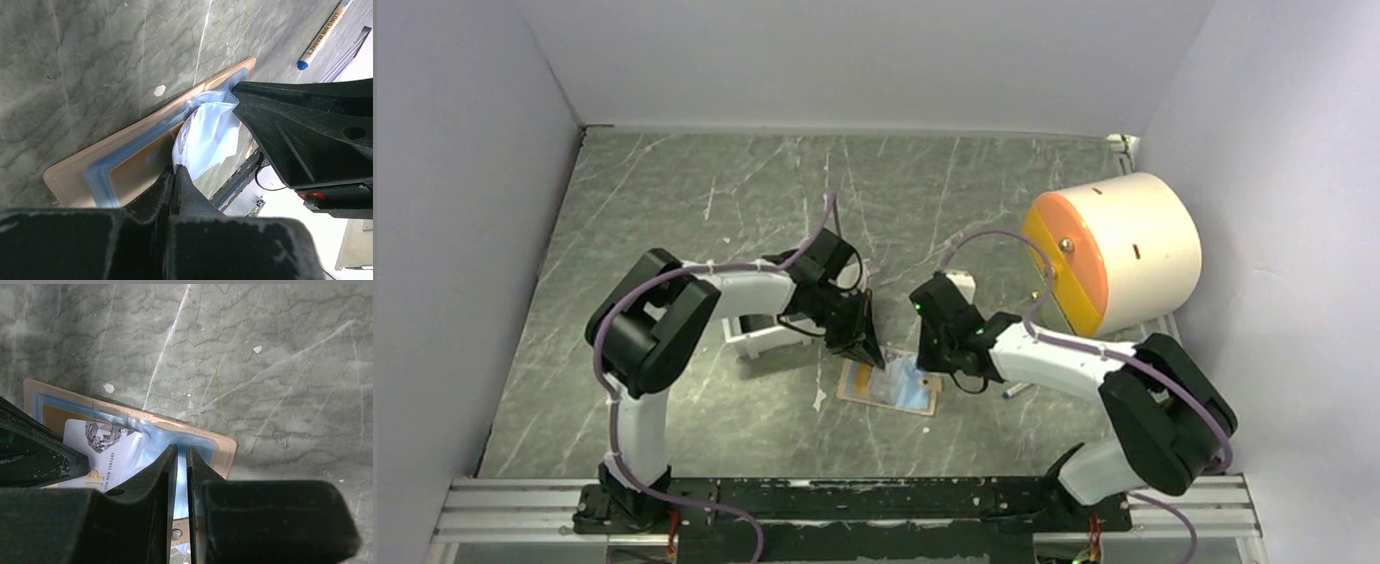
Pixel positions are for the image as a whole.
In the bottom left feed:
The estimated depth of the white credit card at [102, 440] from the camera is 16 cm.
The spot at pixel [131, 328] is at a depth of 14 cm.
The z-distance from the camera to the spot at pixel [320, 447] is 14 cm.
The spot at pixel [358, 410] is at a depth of 12 cm.
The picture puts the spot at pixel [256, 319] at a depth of 12 cm.
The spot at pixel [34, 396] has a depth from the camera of 17 cm.
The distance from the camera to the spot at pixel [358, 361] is 12 cm.
